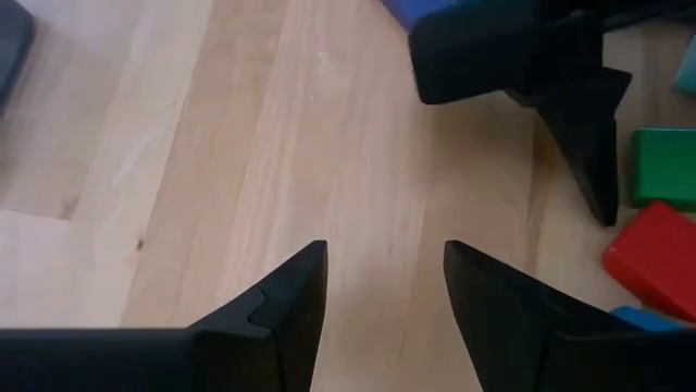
If only the gripper can be moved, which way, left or right, should it go in the camera image to line up with the red block near (x=648, y=259)? right
If the camera turned away from the green block near (x=663, y=146) by mistake, from which edge of the view would the green block near (x=663, y=146) leave, left or right? right
In OpenGL-style texture coordinates with v = 0 at the bottom of the image, which has the smaller v, the green block near (x=663, y=146) or the red block near (x=648, y=259)? the red block
Would lifting the red block near (x=648, y=259) straight up in the picture leave it on the right side of the image? yes
